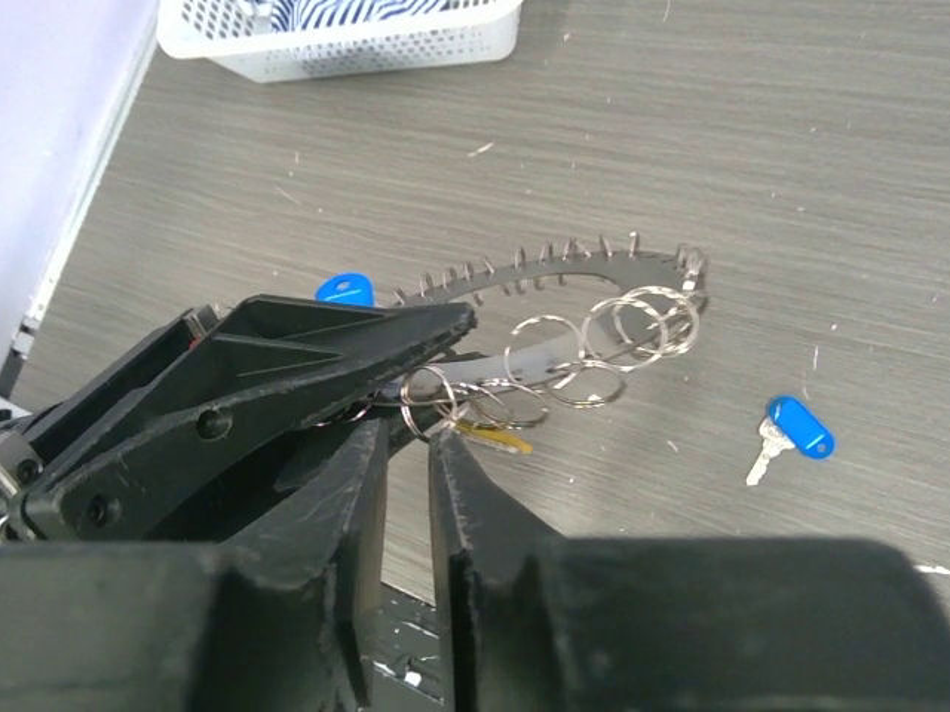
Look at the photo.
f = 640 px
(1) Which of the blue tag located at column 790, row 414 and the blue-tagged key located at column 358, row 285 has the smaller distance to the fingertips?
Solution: The nearer one: the blue-tagged key.
